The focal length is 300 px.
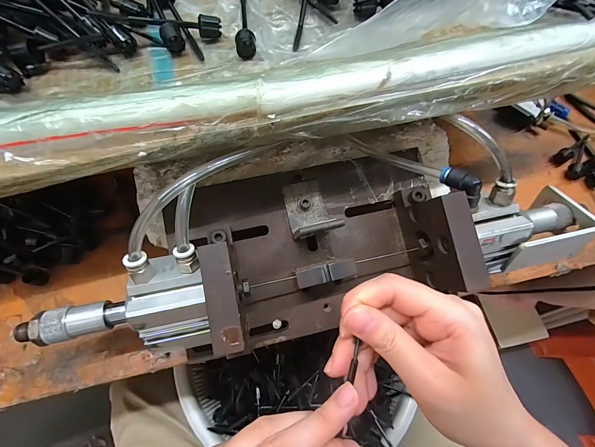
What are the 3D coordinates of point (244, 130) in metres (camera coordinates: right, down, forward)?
(-0.035, -0.061, 0.196)

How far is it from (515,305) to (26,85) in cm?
103.0

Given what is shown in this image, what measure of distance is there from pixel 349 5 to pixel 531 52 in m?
0.144

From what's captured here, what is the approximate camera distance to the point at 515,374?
100.9 cm

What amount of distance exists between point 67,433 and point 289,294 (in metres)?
1.181

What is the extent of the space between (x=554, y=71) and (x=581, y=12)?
0.066 meters

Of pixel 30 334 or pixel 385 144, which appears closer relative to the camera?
pixel 30 334

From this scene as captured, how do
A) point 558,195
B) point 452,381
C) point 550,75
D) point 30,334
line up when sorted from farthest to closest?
1. point 558,195
2. point 550,75
3. point 30,334
4. point 452,381

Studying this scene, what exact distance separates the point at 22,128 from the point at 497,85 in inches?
12.49

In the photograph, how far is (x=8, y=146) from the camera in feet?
0.564

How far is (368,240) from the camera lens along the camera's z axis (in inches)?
11.06

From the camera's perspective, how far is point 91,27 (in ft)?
0.674

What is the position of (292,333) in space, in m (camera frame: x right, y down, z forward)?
(-0.005, 0.096, 0.263)

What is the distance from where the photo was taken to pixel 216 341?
7.41 inches

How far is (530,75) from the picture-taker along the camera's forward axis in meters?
0.229

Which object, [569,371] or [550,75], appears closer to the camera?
[550,75]

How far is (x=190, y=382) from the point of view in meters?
0.418

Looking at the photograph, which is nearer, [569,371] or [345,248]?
[345,248]

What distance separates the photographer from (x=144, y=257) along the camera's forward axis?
19.7 cm

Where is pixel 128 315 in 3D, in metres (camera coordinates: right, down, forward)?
(-0.108, 0.059, 0.190)

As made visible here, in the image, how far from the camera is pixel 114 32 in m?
0.208

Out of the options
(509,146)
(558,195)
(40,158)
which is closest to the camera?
(40,158)

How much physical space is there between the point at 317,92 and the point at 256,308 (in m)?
0.178
